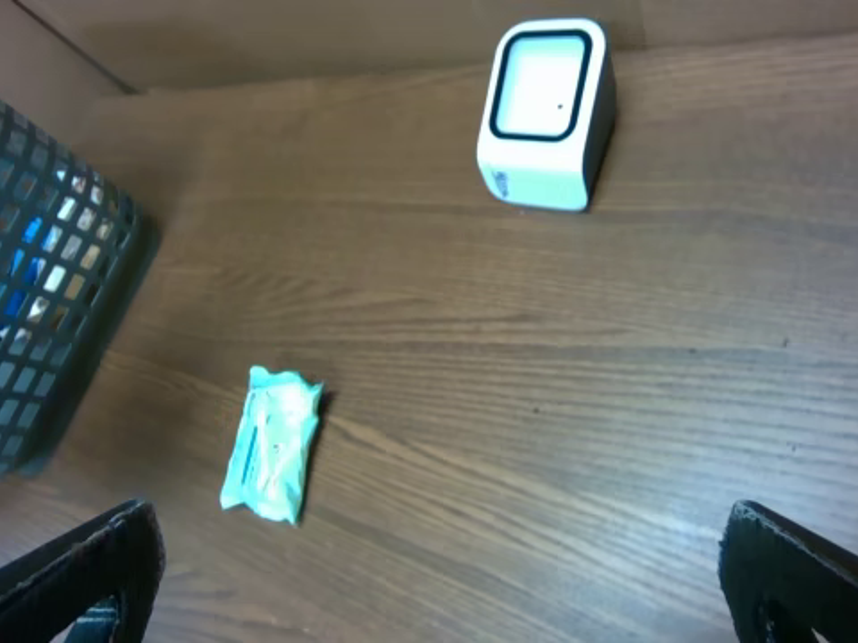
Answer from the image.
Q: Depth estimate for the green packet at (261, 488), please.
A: roughly 48.8 cm
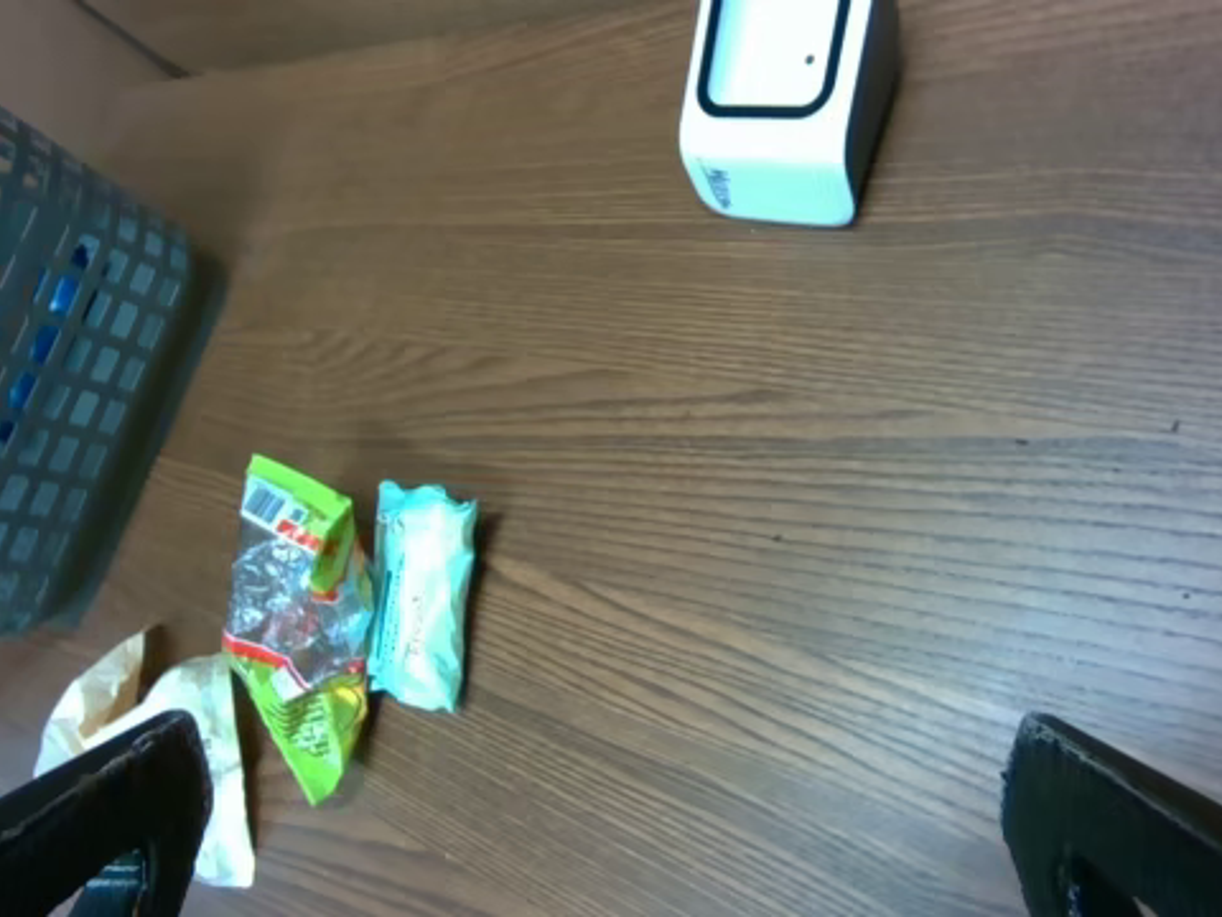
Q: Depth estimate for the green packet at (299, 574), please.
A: roughly 47.2 cm
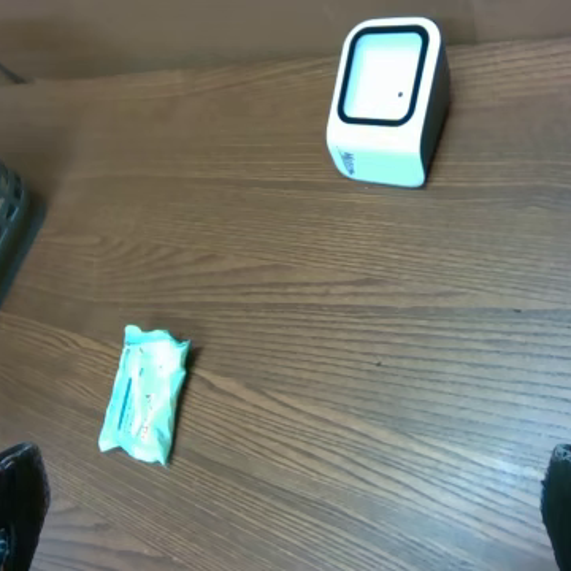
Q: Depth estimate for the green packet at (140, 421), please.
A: roughly 48.7 cm
